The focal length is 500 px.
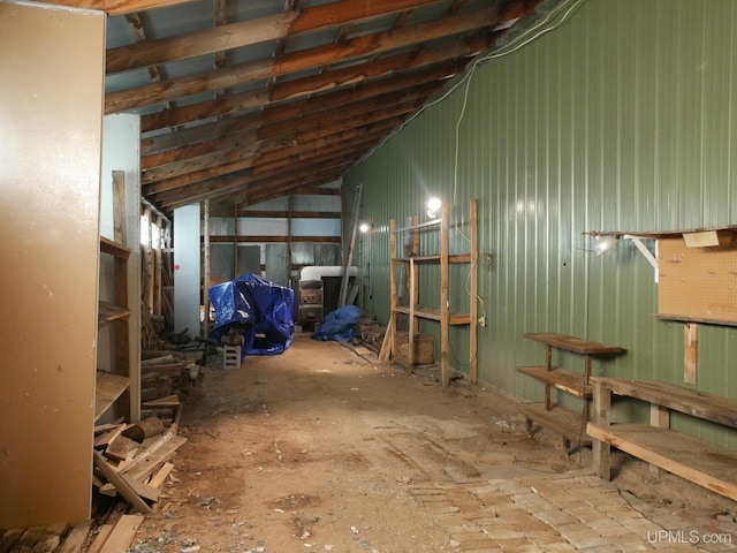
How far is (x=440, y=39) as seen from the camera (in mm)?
5762

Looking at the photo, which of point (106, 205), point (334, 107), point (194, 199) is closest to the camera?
point (106, 205)

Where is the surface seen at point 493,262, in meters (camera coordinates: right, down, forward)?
(1.45, -0.17, 5.83)

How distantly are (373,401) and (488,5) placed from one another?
4349mm

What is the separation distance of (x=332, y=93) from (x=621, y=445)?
17.1 ft

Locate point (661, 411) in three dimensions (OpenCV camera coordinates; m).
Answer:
(2.00, 0.92, 3.42)

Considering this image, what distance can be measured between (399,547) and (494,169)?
433cm

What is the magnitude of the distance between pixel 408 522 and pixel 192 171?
592cm

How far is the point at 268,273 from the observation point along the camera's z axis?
13312 millimetres

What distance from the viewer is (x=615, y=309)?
13.1ft

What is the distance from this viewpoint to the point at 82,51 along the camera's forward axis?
2.65 meters

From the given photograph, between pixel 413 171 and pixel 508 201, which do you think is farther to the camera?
pixel 413 171

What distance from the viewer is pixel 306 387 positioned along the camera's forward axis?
6.36 meters

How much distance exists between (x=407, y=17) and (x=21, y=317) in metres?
4.07

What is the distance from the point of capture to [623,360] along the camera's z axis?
154 inches

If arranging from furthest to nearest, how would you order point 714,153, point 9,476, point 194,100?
point 194,100
point 714,153
point 9,476

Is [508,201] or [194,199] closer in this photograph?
[508,201]

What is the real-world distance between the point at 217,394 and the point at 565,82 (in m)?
5.04

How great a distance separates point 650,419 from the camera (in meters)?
3.67

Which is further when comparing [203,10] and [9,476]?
[203,10]

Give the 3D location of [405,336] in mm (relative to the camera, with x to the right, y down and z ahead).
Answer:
(573, 925, 7688)

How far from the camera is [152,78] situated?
171 inches

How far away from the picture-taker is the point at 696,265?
10.5 ft
